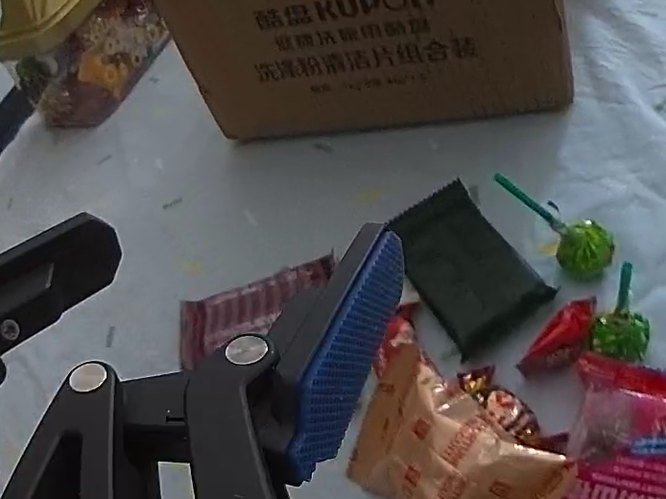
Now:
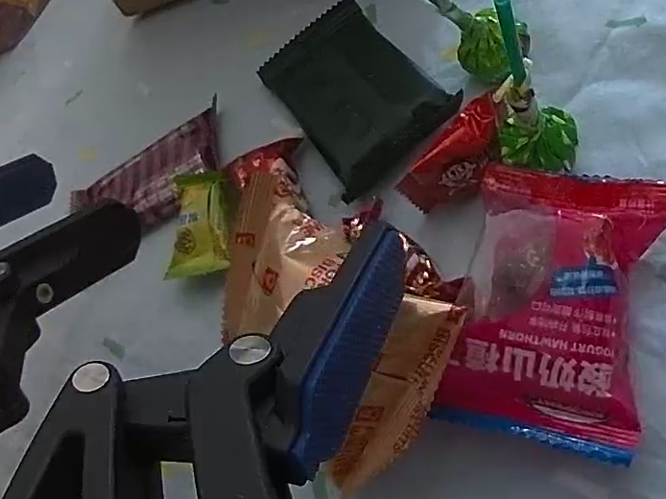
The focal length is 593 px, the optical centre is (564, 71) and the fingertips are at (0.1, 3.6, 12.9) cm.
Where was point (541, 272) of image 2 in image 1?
[626, 439]
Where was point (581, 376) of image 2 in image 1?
out of view
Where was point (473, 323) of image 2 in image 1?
[576, 469]
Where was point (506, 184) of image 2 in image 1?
[595, 367]
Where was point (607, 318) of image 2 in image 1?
out of view
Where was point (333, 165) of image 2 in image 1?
[448, 330]
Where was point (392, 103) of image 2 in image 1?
[500, 286]
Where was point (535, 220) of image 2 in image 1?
[620, 399]
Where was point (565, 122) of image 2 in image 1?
[643, 324]
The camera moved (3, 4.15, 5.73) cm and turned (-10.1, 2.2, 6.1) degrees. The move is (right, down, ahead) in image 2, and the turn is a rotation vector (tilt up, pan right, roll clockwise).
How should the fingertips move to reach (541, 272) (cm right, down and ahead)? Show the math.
Match in image 1: (626, 439)
Lens distortion: too large to triangulate
Estimated depth: about 13.3 cm
Right of the camera: about -0.5 cm
Down from the camera: about 4.7 cm
Offset = (right, down, depth) - fingertips = (-0.5, 4.7, 13.3) - (0.1, 3.6, 12.9) = (-0.6, 1.1, 0.4) cm
Between the fingers? maybe
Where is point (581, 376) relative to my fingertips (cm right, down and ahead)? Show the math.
Match in image 1: out of view, so can't triangulate
Estimated depth: about 12.0 cm
Right of the camera: about 0.4 cm
Down from the camera: about 6.8 cm
Offset = (right, down, depth) - fingertips = (0.4, 6.8, 12.0) - (0.1, 3.6, 12.9) = (0.3, 3.2, -0.9) cm
Between the fingers? no
